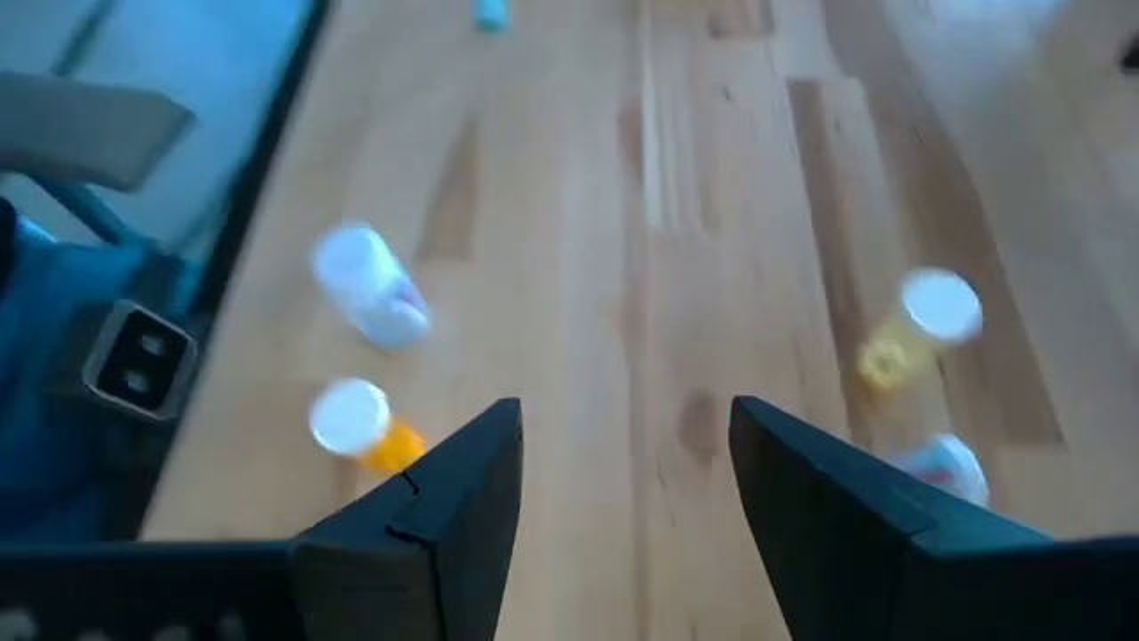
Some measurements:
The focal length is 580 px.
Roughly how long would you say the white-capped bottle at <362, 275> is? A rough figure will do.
around 67 mm
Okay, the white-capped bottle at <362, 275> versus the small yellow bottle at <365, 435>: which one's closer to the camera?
the small yellow bottle
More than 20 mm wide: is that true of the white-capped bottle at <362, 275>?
yep
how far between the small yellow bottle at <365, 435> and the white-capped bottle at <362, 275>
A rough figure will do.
around 71 mm
